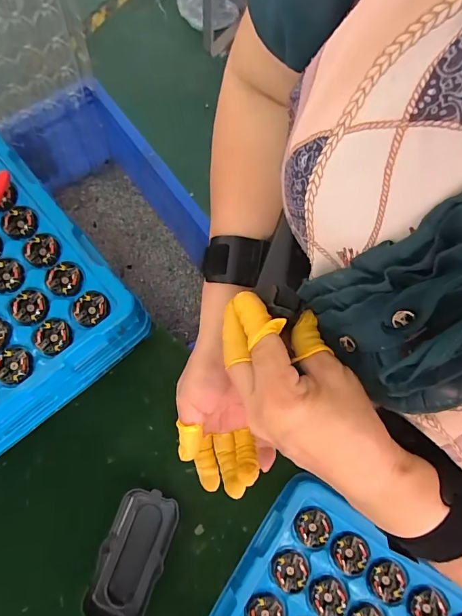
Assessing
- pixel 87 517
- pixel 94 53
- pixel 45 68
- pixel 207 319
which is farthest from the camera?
pixel 94 53

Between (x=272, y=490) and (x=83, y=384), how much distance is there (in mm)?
206

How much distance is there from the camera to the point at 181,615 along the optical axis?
1.046 ft

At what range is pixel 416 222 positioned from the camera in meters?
0.165

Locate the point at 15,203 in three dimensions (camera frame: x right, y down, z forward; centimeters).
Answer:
(-21.3, -10.2, 37.4)

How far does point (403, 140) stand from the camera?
15.9 centimetres

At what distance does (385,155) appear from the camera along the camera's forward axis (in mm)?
165

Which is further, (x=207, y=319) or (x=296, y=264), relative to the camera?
(x=207, y=319)

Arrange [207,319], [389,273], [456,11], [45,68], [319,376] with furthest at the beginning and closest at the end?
[45,68] > [207,319] > [319,376] > [389,273] > [456,11]

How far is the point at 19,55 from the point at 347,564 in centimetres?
69.6

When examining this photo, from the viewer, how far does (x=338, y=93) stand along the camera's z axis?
6.69 inches

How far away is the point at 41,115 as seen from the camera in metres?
0.589

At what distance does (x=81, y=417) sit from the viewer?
14.48 inches

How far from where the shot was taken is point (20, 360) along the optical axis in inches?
12.52

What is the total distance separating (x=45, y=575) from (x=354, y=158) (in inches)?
15.95

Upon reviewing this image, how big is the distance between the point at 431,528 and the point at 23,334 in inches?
13.11

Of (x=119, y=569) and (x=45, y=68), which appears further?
(x=45, y=68)

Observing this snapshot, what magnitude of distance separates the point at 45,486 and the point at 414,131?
39.3cm

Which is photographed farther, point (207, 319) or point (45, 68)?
point (45, 68)

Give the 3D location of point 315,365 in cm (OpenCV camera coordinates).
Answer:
(5.1, 3.6, 23.6)

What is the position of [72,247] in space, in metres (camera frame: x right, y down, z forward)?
(-0.147, -0.055, 0.353)

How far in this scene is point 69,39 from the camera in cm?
53.4

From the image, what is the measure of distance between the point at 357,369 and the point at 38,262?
11.47 inches
